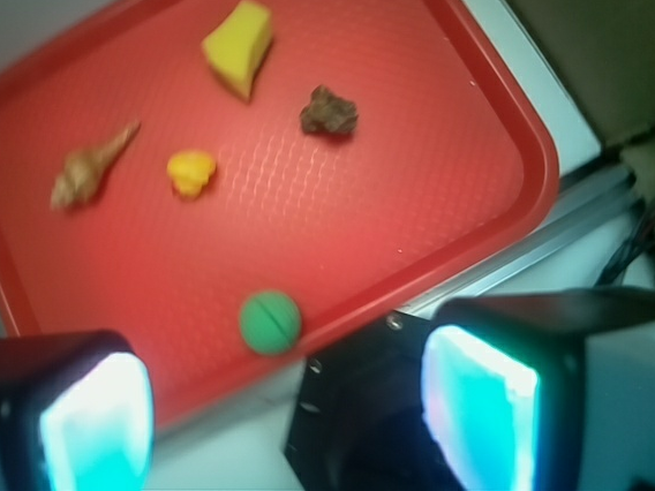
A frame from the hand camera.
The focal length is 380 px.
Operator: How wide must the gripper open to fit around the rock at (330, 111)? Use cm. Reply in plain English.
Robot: It's about 3.6 cm across.
